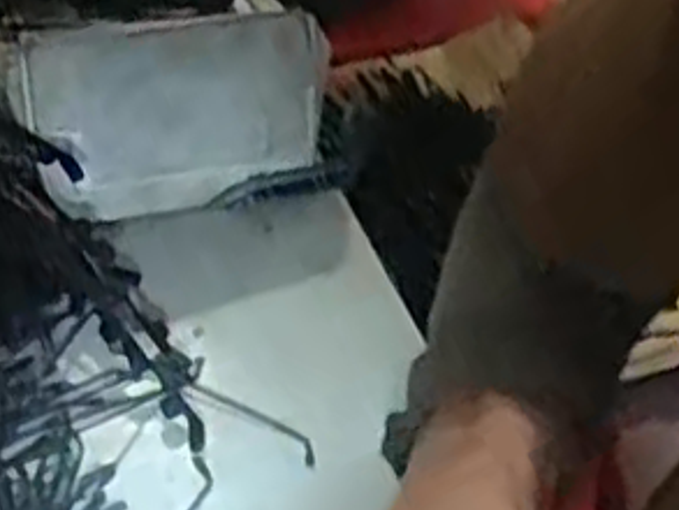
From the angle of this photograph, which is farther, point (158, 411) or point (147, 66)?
point (147, 66)

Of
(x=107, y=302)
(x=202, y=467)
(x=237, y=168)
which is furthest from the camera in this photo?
(x=237, y=168)

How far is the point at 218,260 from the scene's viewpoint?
0.50m

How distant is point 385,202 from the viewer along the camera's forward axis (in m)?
0.92

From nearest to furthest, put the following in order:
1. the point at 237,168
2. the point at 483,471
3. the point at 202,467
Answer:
the point at 483,471, the point at 202,467, the point at 237,168

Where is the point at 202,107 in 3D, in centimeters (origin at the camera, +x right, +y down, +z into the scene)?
(-5.3, -5.7, 50.0)

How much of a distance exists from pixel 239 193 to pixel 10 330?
122 mm

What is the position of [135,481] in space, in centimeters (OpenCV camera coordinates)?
(-6.4, 7.1, 40.4)

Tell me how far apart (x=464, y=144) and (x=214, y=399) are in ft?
1.84

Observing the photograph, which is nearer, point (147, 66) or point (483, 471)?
point (483, 471)

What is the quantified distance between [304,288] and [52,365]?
104mm

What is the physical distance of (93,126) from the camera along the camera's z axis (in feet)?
1.59

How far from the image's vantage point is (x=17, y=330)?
437 millimetres

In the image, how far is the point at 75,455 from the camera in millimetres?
410

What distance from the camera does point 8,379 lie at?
429mm

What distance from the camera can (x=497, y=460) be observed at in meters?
0.33

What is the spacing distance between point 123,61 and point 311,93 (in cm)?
7.8

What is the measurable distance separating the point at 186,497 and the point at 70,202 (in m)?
0.14

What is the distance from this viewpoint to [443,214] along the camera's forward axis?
93.7 cm

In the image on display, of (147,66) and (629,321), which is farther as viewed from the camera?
(147,66)

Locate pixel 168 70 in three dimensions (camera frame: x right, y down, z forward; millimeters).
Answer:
(-65, -70, 489)

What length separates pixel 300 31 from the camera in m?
0.50

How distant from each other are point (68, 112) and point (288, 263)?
10.3 cm
